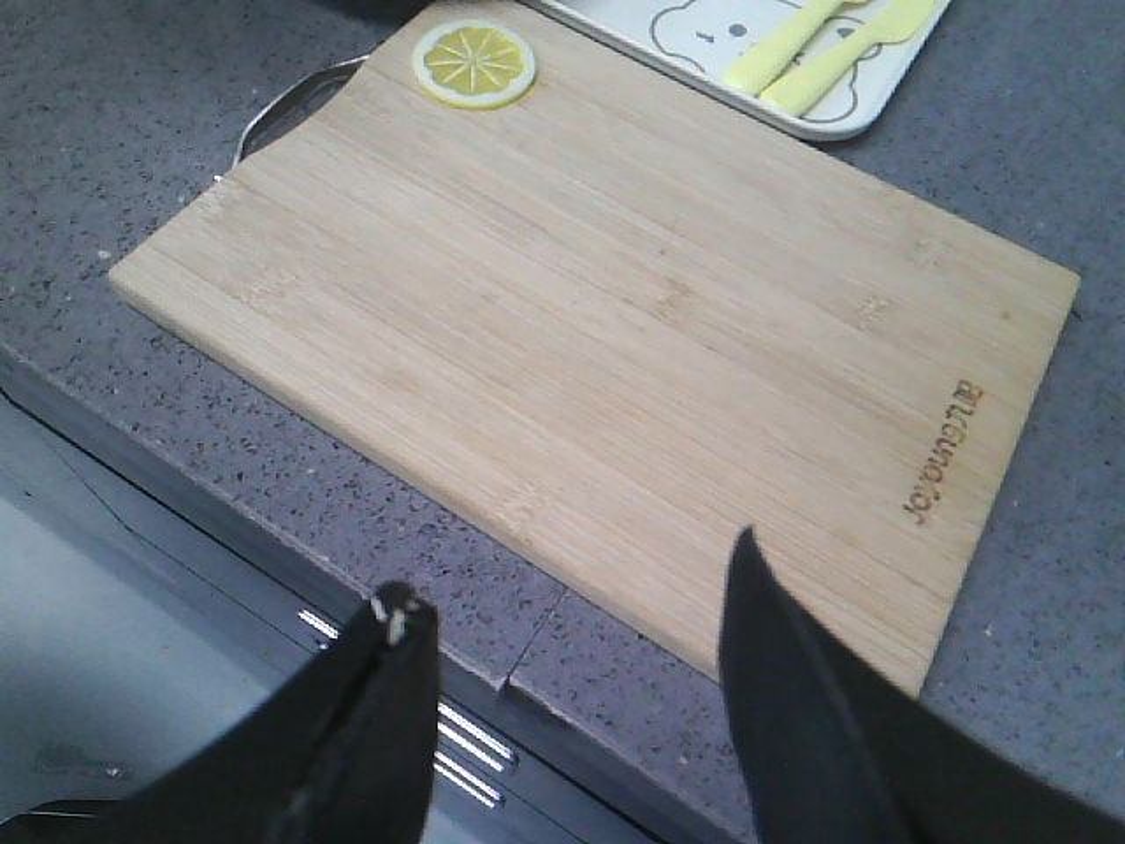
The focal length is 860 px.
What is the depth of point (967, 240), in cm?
38.5
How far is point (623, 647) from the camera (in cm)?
29.8
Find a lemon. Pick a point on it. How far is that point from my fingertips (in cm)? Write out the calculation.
Where the fingertips would meet: at (579, 639), depth ≈ 11.7 cm
Lemon: at (470, 62), depth ≈ 40.8 cm
Forward = object depth - fingertip depth = 40.8 - 11.7 = 29.1 cm
Right of the fingertips ≈ -4.4 cm
Down from the fingertips ≈ -19.1 cm
Straight-line distance = √(forward² + right² + down²) = √(29.1² + (-4.4)² + (-19.1)²) = 35.1 cm
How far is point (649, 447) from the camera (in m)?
0.319
